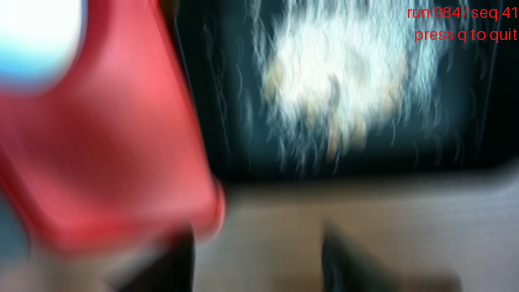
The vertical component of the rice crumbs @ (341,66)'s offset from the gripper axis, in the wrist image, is 3.8 cm up.
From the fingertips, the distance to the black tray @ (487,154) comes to 26.2 cm.
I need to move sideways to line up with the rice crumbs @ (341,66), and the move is 7.4 cm to the right.
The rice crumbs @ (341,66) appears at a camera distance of 23.4 cm.
